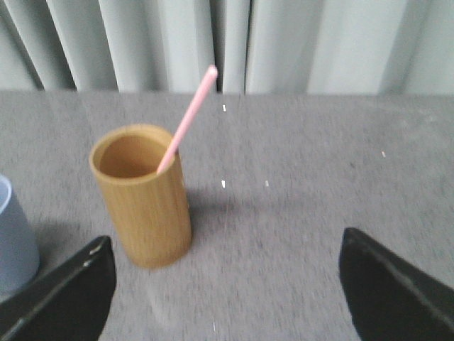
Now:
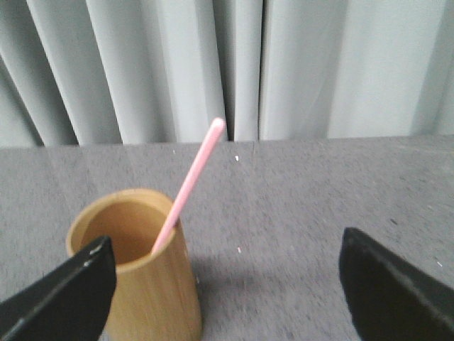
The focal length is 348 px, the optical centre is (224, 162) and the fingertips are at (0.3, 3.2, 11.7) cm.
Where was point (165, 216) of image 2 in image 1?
[166, 147]
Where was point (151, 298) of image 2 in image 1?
[156, 206]
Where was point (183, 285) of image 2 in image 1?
[180, 202]
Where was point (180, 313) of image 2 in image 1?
[177, 222]
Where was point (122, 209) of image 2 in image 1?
[130, 141]
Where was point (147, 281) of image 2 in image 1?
[153, 193]
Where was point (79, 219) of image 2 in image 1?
[97, 147]
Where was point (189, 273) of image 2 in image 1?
[184, 194]
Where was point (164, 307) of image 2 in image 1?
[165, 215]
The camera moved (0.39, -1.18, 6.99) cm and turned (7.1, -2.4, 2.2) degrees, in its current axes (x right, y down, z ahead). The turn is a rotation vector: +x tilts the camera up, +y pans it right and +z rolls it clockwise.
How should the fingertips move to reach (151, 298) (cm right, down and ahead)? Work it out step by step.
Same point in image 1: (156, 206)
Lens distortion: small
Without the rotation = (156, 206) rotated by (-7.1, 2.4, -2.2) degrees = (172, 253)
Parallax in y = 253 − 298 = -45 px
Pixels from centre = 253 − 162 = 91 px
Depth = (focal length × move down − pixels from centre × move ahead) ÷ parallax = (348 × (-1.18) − 91 × 6.99) ÷ (-45) = (-410.64 − 636.09) ÷ (-45) = -1046.73 ÷ (-45) = 23.3 cm
Right of the camera = (x − centre x) × depth ÷ focal length = (151 − 224) × 23.3 ÷ 348 = -4.9 cm
Down from the camera = (y − centre y) × depth ÷ focal length = (298 − 162) × 23.3 ÷ 348 = 9.1 cm
Offset = (right, down, depth) − fingertips = (-4.9, 9.1, 23.3) − (0.3, 3.2, 11.7) = (-5.2, 5.9, 11.6) cm
If I closed now, would that point be between the fingertips? no
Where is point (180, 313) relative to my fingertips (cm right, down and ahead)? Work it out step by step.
Same point in image 1: (177, 222)
Lens distortion: small
Without the rotation = (177, 222) rotated by (-7.1, 2.4, -2.2) degrees = (194, 269)
Parallax in y = 269 − 313 = -44 px
Pixels from centre = 269 − 162 = 107 px
Depth = (focal length × move down − pixels from centre × move ahead) ÷ parallax = (348 × (-1.18) − 107 × 6.99) ÷ (-44) = (-410.64 − 747.93) ÷ (-44) = -1158.57 ÷ (-44) = 26.3 cm
Right of the camera = (x − centre x) × depth ÷ focal length = (180 − 224) × 26.3 ÷ 348 = -3.3 cm
Down from the camera = (y − centre y) × depth ÷ focal length = (313 − 162) × 26.3 ÷ 348 = 11.4 cm
Offset = (right, down, depth) − fingertips = (-3.3, 11.4, 26.3) − (0.3, 3.2, 11.7) = (-3.6, 8.2, 14.6) cm
If I closed now, would that point be between the fingertips? no
